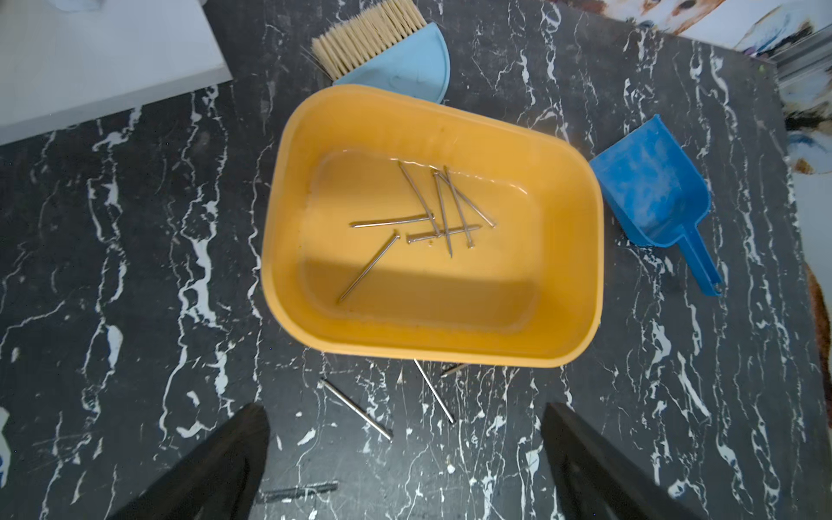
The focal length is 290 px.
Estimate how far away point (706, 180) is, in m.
0.35
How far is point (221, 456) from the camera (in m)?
0.07
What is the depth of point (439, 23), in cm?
28.6
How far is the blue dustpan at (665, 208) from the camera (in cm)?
29.3
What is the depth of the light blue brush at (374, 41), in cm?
26.2
